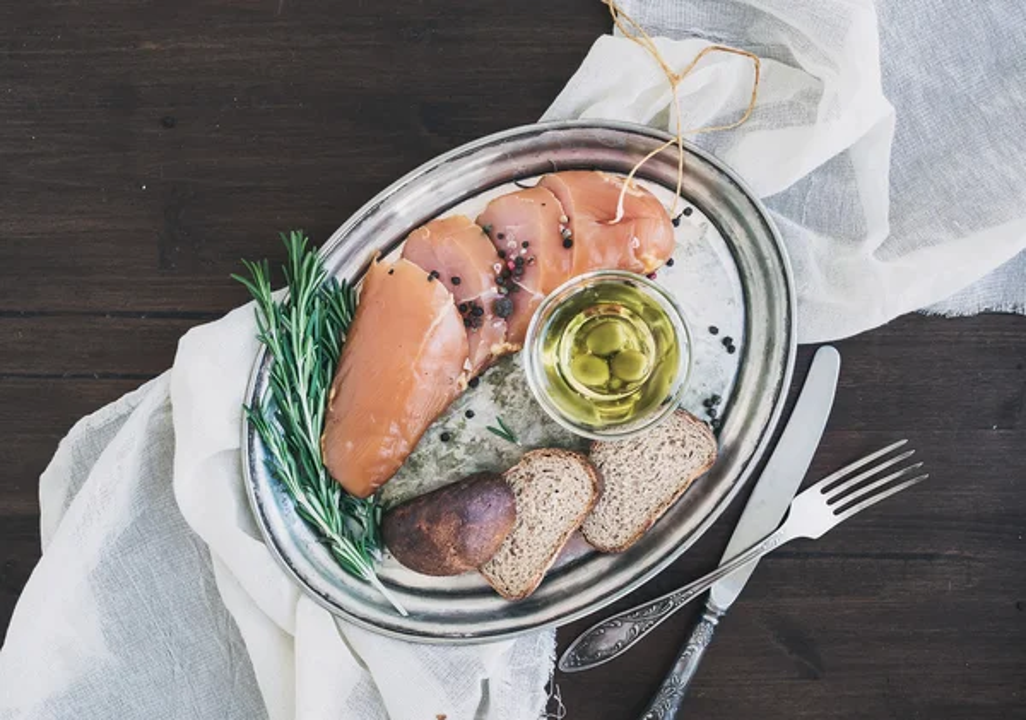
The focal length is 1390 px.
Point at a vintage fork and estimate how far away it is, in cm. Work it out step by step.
Position in the image: (796, 525)
Edge pixels: (560, 666), (912, 454)
Apparent span = √((912 − 560)² + (666 − 454)²) = 411 px
True span ≈ 20.2 cm
Depth = focal length × true span ÷ apparent span = 1390 × 20.2 ÷ 411 = 68.3 cm
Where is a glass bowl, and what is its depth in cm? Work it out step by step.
Position in the image: (577, 337)
Edge pixels: (577, 433), (638, 276)
Apparent span = √((638 − 577)² + (433 − 276)²) = 168 px
True span ≈ 8.0 cm
Depth = focal length × true span ÷ apparent span = 1390 × 8.0 ÷ 168 = 66.2 cm
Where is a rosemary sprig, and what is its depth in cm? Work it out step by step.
Position in the image: (305, 402)
Edge pixels: (284, 238), (404, 614)
Apparent span = √((404 − 284)² + (614 − 238)²) = 395 px
True span ≈ 18.7 cm
Depth = focal length × true span ÷ apparent span = 1390 × 18.7 ÷ 395 = 65.8 cm
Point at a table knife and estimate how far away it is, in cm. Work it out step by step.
Position in the image: (741, 539)
Edge pixels: (645, 717), (837, 351)
Apparent span = √((837 − 645)² + (717 − 351)²) = 413 px
True span ≈ 20.1 cm
Depth = focal length × true span ÷ apparent span = 1390 × 20.1 ÷ 413 = 67.6 cm
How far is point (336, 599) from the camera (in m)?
0.673
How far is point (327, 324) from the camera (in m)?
0.664
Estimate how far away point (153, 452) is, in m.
0.687
